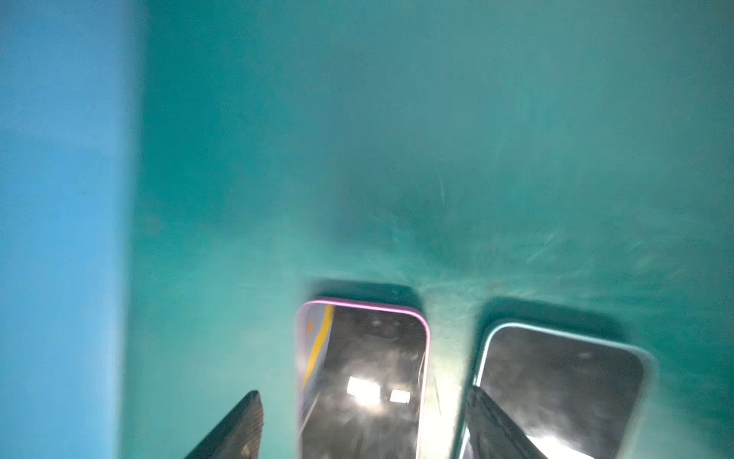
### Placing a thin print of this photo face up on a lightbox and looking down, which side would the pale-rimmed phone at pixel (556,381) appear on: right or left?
Right.

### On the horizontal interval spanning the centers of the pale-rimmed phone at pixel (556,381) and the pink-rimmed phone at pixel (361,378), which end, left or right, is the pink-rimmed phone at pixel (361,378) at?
Left.

